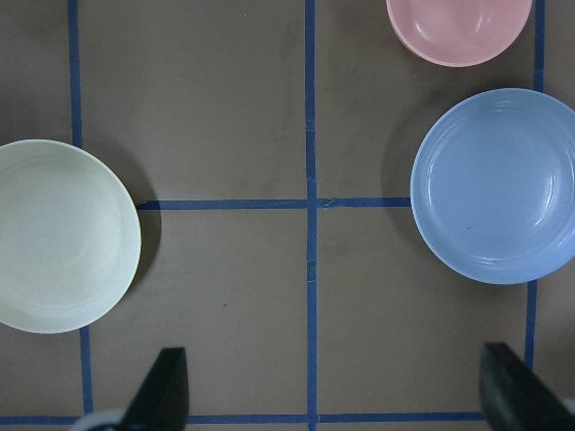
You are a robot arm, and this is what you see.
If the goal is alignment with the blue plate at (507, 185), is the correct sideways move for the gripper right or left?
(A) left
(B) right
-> B
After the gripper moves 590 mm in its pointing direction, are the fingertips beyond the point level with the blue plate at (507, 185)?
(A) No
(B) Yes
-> B
